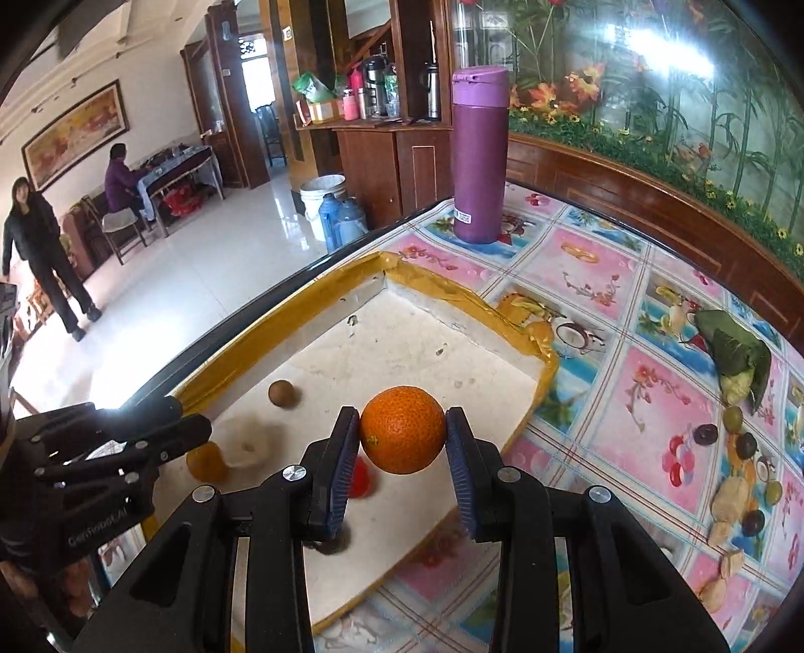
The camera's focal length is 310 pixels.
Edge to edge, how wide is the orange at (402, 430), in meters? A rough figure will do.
0.03
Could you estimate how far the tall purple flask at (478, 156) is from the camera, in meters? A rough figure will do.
0.29
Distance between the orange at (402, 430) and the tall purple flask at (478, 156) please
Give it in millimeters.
310
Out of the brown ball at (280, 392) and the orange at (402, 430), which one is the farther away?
brown ball
